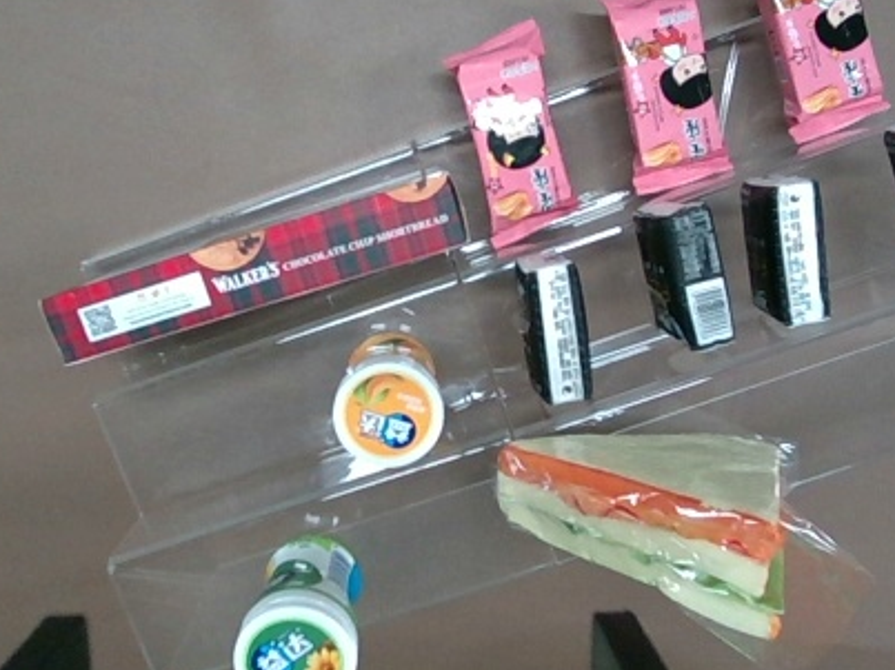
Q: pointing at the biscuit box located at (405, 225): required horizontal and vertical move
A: Right 0.9 cm; up 6.8 cm
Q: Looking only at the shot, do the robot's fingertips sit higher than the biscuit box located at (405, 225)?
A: No
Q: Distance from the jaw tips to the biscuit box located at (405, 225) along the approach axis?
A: 32.1 cm
